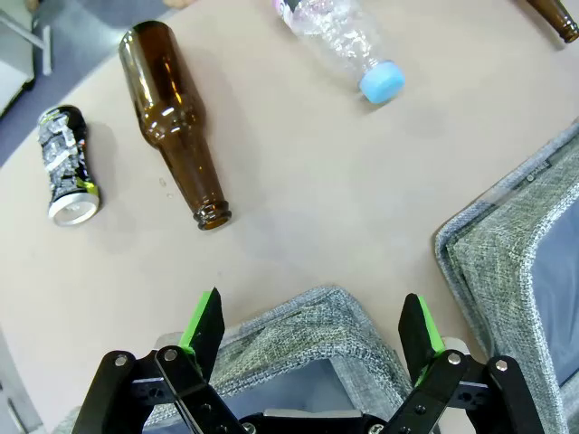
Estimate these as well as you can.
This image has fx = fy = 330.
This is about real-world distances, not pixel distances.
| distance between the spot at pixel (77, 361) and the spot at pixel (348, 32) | 15.5 inches |
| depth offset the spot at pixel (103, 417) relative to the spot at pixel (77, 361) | -8.0 inches |
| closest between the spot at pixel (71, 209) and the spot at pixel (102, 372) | the spot at pixel (102, 372) |
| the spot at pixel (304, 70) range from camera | 10.0 inches |
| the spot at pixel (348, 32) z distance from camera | 8.6 inches |
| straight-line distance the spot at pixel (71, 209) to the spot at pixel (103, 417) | 9.4 inches |
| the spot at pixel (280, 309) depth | 9.3 inches |
